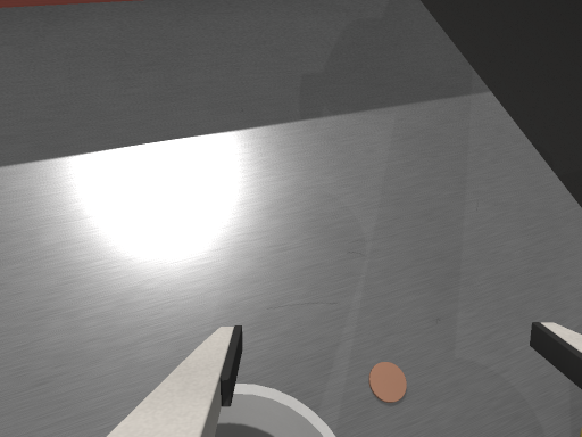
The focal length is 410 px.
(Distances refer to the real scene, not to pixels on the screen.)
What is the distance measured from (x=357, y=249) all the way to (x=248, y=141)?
0.104m

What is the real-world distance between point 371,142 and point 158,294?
0.178 m

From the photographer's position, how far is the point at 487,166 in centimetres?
30.6

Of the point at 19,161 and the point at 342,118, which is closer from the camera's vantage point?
the point at 19,161

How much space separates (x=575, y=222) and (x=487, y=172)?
0.225ft

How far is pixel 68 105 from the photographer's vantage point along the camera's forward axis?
273 millimetres

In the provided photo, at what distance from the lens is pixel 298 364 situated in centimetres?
21.2

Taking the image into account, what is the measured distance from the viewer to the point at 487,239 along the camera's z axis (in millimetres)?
272

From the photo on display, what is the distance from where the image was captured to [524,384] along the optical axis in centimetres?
22.6

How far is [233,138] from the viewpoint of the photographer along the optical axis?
281 millimetres

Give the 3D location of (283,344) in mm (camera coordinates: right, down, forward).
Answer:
(-4, 65, 216)

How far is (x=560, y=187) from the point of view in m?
0.307

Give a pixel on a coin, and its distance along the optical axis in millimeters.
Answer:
(388,381), 212 millimeters

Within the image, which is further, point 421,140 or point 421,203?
point 421,140

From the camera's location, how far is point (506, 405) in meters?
0.218

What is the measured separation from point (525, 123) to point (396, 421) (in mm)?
1392

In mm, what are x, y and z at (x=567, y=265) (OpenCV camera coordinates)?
(181, 31, 271)
